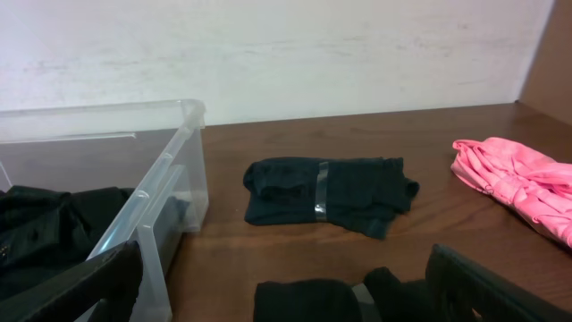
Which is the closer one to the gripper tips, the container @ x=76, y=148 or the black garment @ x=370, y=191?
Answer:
black garment
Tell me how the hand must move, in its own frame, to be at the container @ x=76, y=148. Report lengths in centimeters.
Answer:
left by 26.5, down by 6.8, forward by 26.4
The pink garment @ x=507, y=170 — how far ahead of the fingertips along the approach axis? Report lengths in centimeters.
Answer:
24.8
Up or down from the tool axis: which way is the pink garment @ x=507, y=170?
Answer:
down
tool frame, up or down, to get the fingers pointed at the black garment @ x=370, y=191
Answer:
down
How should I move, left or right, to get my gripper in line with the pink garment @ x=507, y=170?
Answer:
right
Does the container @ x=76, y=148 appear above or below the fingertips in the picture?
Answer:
above
